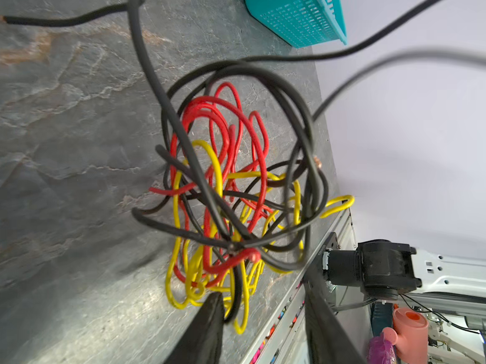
To be level with the teal basket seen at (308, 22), the gripper must still advance 36 cm.
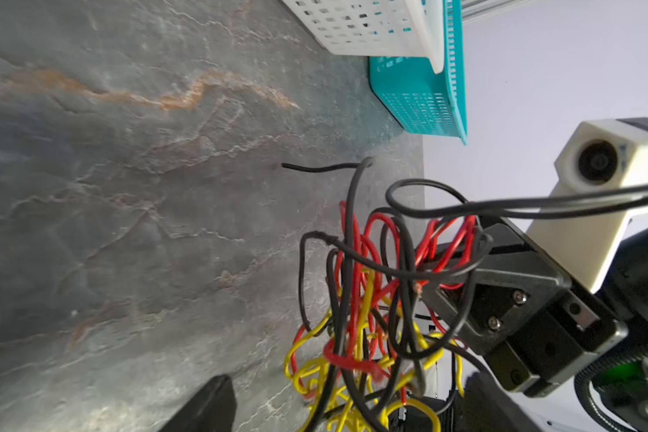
To be level with the teal basket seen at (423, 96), the gripper must still advance 34 cm.
